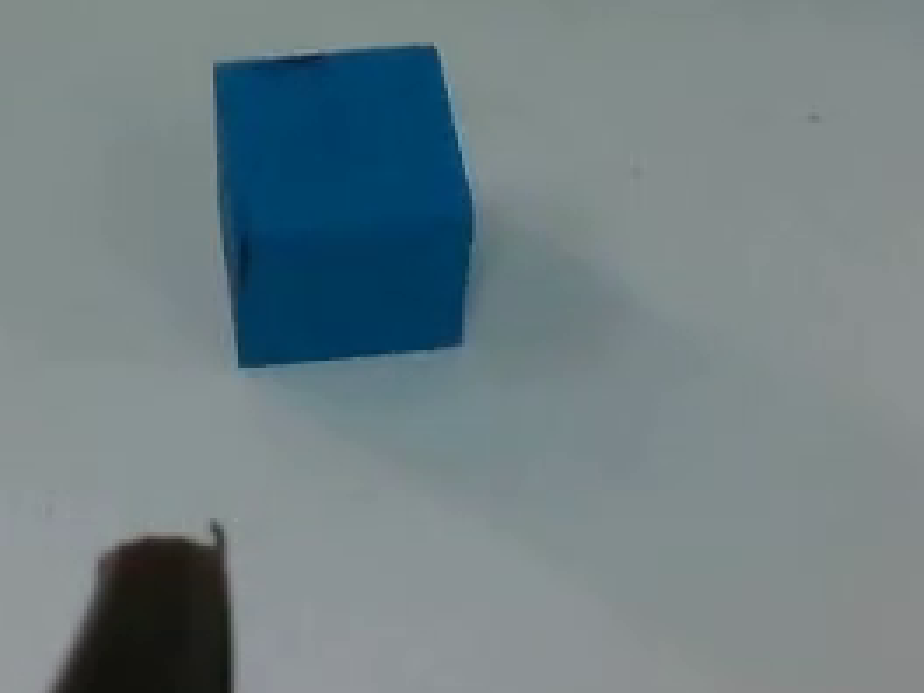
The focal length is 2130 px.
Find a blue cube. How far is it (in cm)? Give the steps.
Position in the image: (344, 197)
Endpoints: (331, 54), (361, 354)
Size in the image = sqrt((361 - 331)^2 + (354 - 54)^2) = 301 px
Real size: about 6.6 cm
Depth = focal length * real size / size in the image = 2130 * 6.6 / 301 = 46.7 cm
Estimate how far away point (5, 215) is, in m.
0.503
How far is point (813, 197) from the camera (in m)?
0.495
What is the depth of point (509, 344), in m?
0.471
